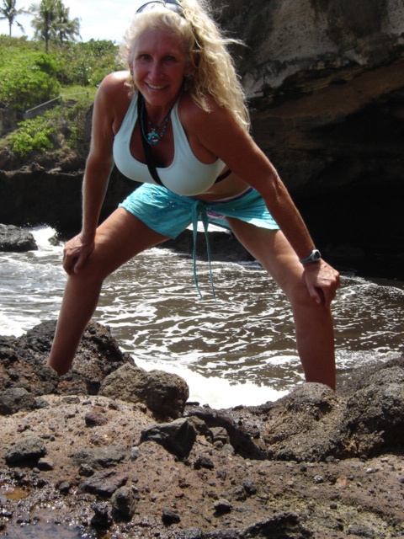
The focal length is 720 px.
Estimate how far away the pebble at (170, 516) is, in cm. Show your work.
Opposite edges: (161, 517), (180, 517)
Actual span: about 5.4 cm
Apparent span = 180 - 161 = 19 px
Distance from the camera = focal length * actual span / apparent span = 720 * 5.4 / 19 = 204.6 cm
